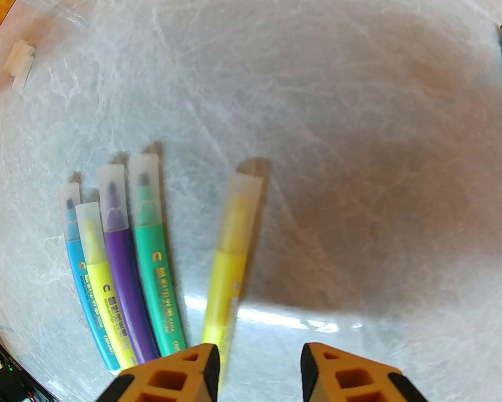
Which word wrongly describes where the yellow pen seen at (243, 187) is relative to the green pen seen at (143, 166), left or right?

Left.

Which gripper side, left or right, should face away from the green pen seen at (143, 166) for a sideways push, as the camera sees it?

Right.

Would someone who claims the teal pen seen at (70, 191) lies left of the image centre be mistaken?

No.

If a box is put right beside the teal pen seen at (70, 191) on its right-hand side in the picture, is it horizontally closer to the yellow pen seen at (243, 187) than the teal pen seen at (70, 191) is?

Yes.

